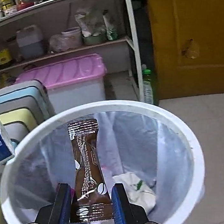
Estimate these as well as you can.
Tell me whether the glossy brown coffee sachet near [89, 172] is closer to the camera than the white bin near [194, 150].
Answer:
Yep.
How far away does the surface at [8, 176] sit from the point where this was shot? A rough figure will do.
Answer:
Roughly 21 cm from the viewpoint.
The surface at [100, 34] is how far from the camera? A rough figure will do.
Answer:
Estimated at 115 cm.
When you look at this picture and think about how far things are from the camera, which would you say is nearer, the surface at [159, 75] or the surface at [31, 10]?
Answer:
The surface at [31, 10], it seems.
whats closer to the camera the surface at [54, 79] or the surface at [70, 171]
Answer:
The closer one is the surface at [70, 171].
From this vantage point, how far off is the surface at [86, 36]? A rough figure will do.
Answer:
Approximately 115 cm.
